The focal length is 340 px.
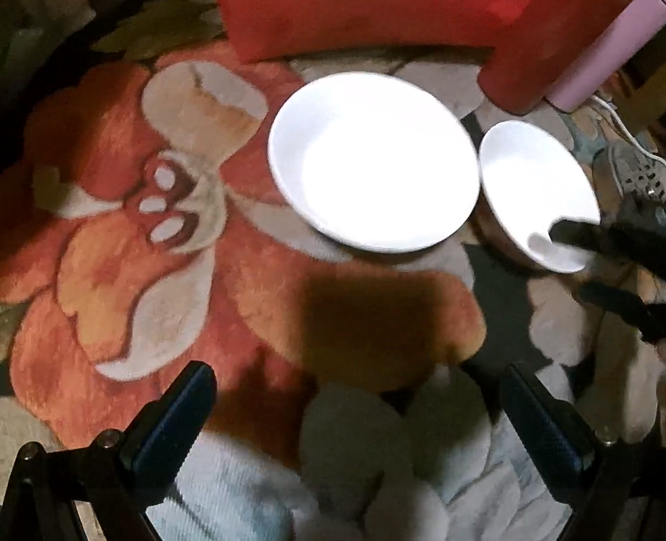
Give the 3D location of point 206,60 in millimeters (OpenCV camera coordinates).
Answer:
(-108, -171, 229)

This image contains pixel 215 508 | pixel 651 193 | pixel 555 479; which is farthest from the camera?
pixel 651 193

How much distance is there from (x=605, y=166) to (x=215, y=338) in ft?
1.206

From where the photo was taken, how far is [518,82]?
0.781 ft

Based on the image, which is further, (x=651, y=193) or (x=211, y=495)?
(x=651, y=193)

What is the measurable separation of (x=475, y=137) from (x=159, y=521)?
35.5 centimetres

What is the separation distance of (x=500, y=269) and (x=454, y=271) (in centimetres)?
3.9

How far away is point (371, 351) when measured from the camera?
0.188 m

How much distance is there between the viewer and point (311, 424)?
171 mm

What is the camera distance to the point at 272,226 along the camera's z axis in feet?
0.654

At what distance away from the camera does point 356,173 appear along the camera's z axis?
200mm

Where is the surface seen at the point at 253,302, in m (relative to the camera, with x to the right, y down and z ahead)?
(-0.044, 0.018, 0.185)

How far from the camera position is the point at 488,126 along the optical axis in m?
0.258

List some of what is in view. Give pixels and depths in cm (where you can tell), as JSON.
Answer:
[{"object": "smaller bowl", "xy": [535, 187], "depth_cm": 21.4}, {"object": "wide shallow plate", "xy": [374, 170], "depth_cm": 20.1}, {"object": "pink box", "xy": [619, 43]}, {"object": "red box", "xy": [546, 26], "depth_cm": 17.6}, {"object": "white cable", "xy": [657, 159]}, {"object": "floral rug", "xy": [114, 231], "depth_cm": 18.1}]

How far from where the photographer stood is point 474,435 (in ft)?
0.598

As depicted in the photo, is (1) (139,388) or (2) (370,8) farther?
(2) (370,8)

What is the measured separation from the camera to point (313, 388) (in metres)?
0.177

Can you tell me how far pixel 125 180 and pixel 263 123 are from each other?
103 mm
